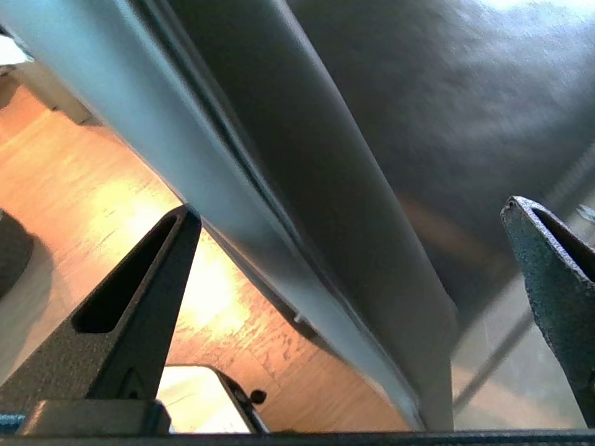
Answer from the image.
- Camera-to-spot at [72, 298] range?
Options: 710mm | 1142mm
- 1142mm
- Let me know the depth of the spot at [219, 260].
Options: 1034mm | 583mm
- 1034mm
- Compute the depth of the spot at [252, 370] in camera coordinates.
Options: 824mm | 1778mm
- 824mm
- Let me know the depth of the spot at [208, 248].
Options: 1072mm | 1523mm
- 1072mm
- how far between the spot at [252, 370] and the spot at [219, 260]
Options: 145mm | 313mm | 673mm
- 313mm
